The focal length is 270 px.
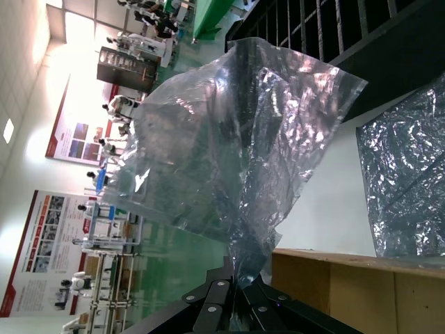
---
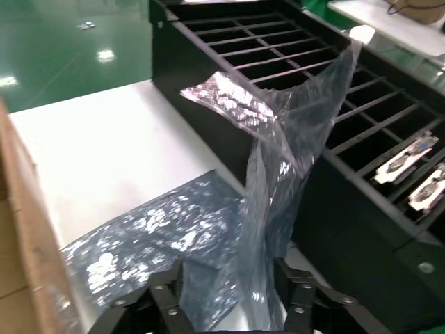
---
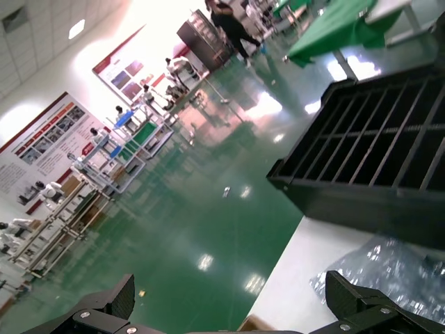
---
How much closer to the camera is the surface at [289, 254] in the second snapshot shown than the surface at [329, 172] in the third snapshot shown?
0.20 m
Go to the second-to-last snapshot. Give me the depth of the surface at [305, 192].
0.31 m
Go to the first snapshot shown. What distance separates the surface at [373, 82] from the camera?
0.34 m
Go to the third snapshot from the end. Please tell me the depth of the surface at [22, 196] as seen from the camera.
5.75 m
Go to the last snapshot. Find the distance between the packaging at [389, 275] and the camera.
0.45 m
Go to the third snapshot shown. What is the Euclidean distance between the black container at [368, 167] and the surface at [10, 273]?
6.62 m
